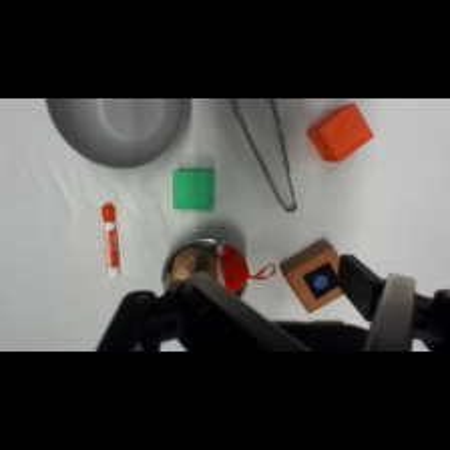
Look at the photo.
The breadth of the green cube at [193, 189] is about 2.3 inches.
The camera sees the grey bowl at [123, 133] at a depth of 14.6 inches.
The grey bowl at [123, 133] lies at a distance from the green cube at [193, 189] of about 5.7 inches.
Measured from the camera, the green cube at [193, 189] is 13.7 inches away.
